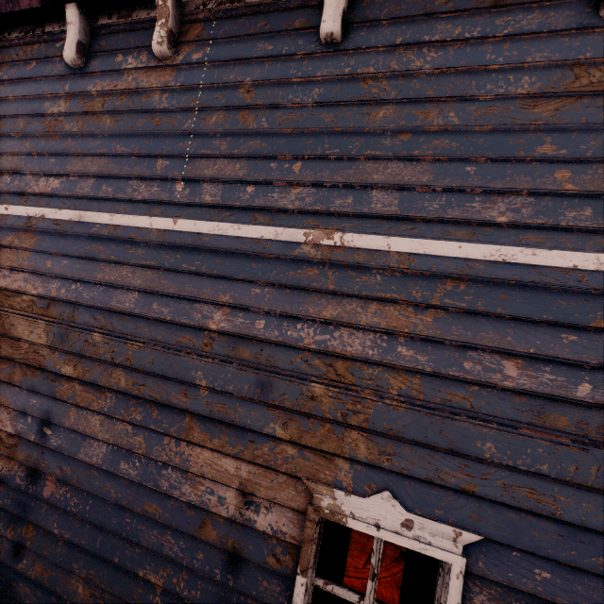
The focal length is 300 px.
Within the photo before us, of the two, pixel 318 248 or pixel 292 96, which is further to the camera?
pixel 292 96

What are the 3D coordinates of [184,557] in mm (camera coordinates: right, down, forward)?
(-866, 1880, 2225)

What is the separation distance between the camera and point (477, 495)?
178 centimetres

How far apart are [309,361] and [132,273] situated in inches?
68.6

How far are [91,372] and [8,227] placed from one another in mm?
1895

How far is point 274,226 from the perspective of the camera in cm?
231

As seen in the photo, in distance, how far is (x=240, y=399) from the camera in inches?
88.7

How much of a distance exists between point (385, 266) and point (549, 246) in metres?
0.95

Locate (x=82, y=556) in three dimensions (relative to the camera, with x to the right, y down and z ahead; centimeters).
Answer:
(-180, 208, 247)

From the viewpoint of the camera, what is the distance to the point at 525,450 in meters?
1.74

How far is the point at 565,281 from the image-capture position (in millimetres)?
1771

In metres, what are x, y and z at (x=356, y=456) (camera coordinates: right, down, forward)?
(0.36, 1.01, 1.98)

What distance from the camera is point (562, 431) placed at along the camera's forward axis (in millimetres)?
1714

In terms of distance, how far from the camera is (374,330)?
2.04 meters

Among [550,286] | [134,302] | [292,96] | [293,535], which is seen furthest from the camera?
[134,302]

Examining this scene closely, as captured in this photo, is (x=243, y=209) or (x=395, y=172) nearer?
(x=395, y=172)

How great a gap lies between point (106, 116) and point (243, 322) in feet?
8.22

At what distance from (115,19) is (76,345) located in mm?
3199

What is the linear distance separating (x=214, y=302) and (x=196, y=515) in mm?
1592

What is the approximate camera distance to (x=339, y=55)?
2.33m

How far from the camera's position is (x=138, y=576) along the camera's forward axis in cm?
232

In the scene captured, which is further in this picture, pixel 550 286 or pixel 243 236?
pixel 243 236

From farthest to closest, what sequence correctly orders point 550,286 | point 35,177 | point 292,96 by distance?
point 35,177
point 292,96
point 550,286
